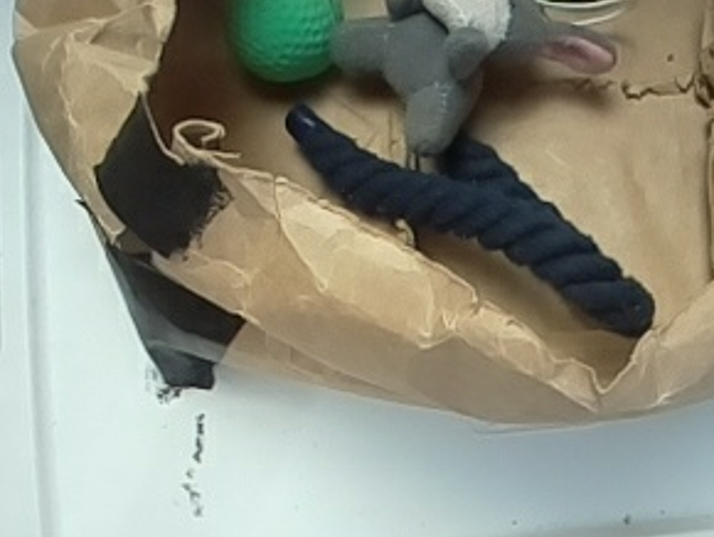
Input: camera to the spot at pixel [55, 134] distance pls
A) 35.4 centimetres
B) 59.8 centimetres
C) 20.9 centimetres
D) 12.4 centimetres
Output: C)
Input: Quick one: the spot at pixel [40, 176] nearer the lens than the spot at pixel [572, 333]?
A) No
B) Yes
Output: A)
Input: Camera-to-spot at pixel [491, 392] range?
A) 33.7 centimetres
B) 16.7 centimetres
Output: B)
